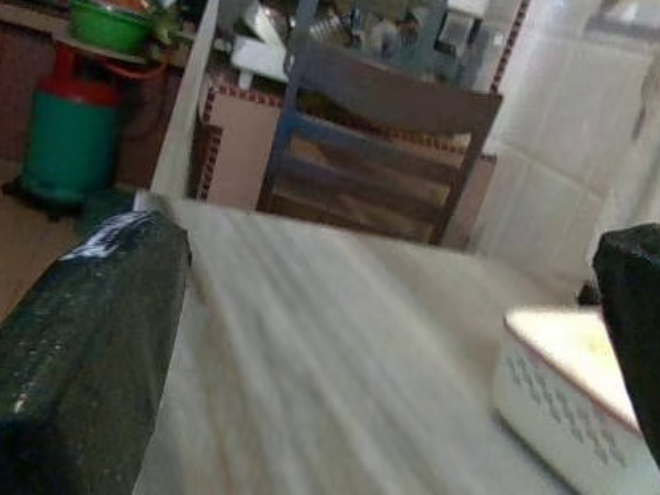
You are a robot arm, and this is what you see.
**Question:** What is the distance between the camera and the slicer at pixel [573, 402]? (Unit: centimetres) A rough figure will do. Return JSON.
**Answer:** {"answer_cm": 36}

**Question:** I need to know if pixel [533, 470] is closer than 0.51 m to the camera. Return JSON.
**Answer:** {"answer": true}

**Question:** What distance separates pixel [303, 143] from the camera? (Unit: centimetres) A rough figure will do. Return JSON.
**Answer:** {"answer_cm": 123}

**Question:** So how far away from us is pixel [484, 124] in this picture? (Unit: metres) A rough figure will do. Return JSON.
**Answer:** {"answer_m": 1.19}

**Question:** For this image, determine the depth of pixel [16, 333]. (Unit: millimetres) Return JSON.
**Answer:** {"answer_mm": 67}

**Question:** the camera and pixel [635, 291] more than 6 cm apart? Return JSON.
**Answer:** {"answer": true}

